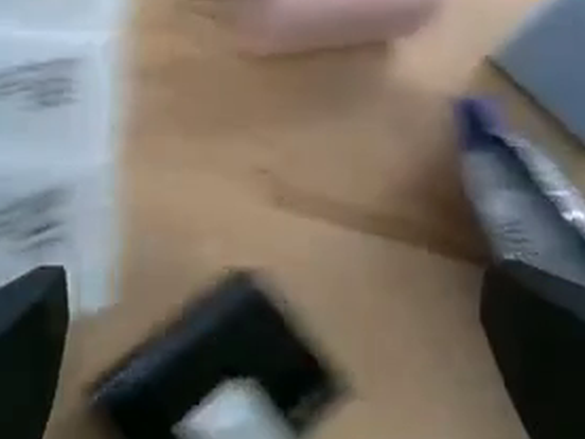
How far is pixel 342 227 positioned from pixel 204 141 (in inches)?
1.50

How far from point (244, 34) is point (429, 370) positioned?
0.293 feet

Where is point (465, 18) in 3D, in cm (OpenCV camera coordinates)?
(4.6, -5.4, 18.7)

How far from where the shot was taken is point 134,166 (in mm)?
152

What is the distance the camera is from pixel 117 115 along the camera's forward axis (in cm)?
15.3

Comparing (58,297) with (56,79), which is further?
(56,79)

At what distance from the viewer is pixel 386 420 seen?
157 millimetres

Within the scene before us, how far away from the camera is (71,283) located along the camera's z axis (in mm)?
142

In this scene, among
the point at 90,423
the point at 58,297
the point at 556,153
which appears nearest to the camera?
the point at 58,297

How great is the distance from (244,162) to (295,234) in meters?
0.020

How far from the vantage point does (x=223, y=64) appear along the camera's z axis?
0.535 feet

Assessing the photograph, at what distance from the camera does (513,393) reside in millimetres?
103

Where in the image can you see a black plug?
(204,399)

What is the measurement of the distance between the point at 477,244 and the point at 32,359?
118 millimetres

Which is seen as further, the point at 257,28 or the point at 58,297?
the point at 257,28

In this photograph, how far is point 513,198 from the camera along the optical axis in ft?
0.499

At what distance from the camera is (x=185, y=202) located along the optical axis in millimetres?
153

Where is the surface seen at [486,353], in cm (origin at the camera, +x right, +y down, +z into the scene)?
(4.5, 3.1, 16.8)
